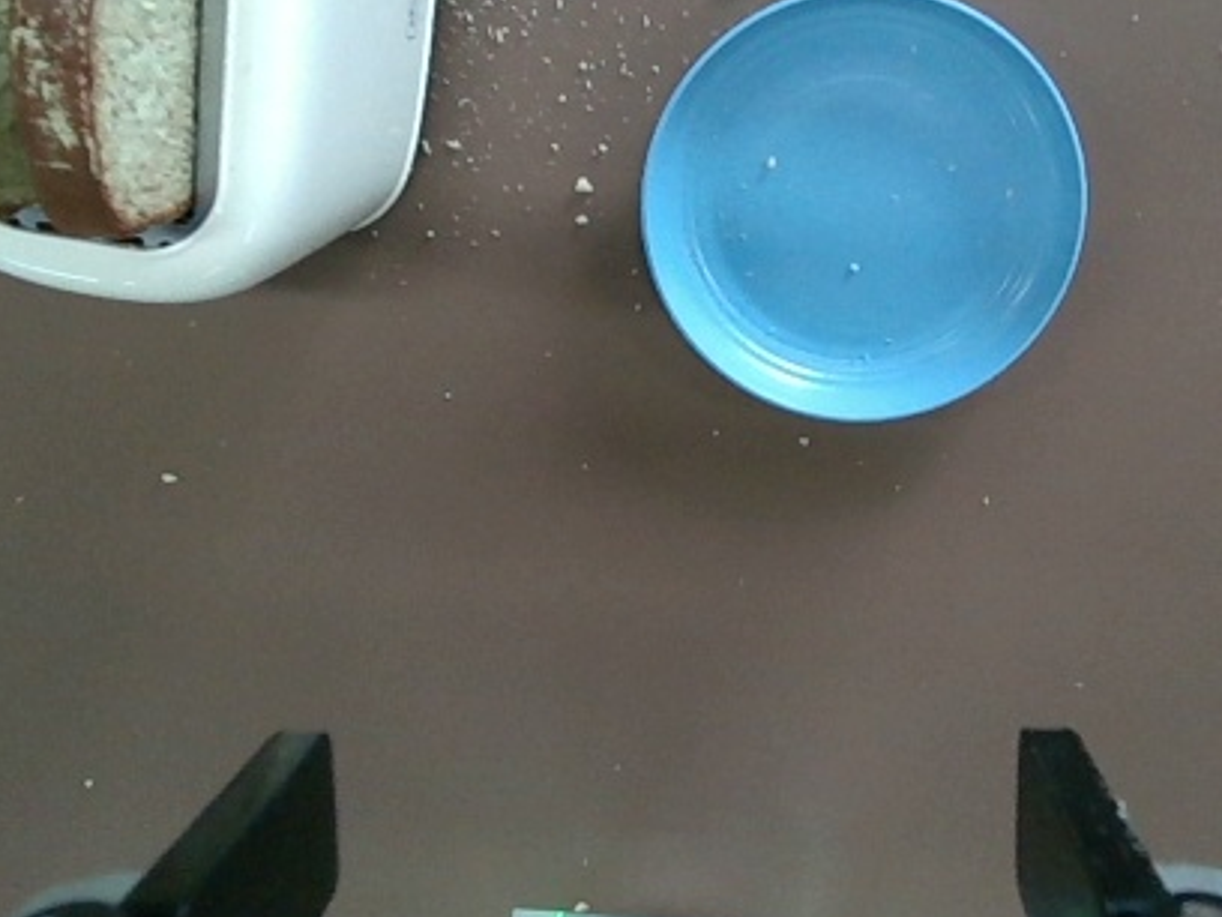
The blue plate at x=867, y=181 would end up on which side, left or right, if the picture were turned through 360°? -> right
If you had to point to where the blue plate at x=867, y=181 isn't, would you point right or left of centre? -> left
